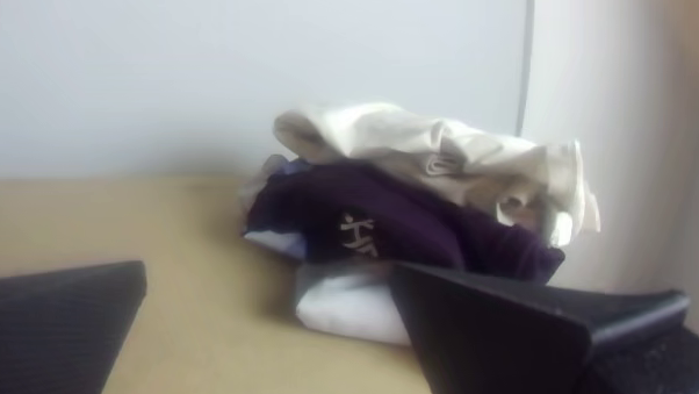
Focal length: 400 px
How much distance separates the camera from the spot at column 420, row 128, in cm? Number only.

30

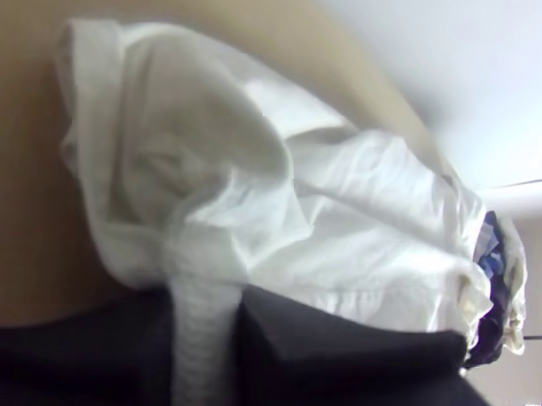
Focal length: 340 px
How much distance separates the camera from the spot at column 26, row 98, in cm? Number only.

9

